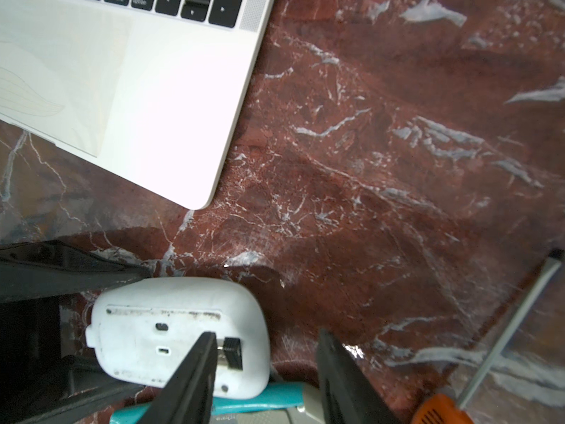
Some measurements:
Depth reading at the point at (495, 225), in m?
0.110 m.
For this image, determine the depth of the white mouse seen at (152, 330). (Unit: m)
0.120 m.
How far does the camera sit from the small black receiver seen at (234, 352), in m?
0.109 m.
From this vantage point, how far off is the point at (125, 127), in m?
0.142 m.
Which of the point at (208, 262) and the point at (405, 266) is the camera farther from?
The point at (208, 262).
What's the z-distance of the point at (19, 78) from the camera, in m?
0.163 m.
What's the camera depth reading for the point at (71, 99), in m?
0.151 m.
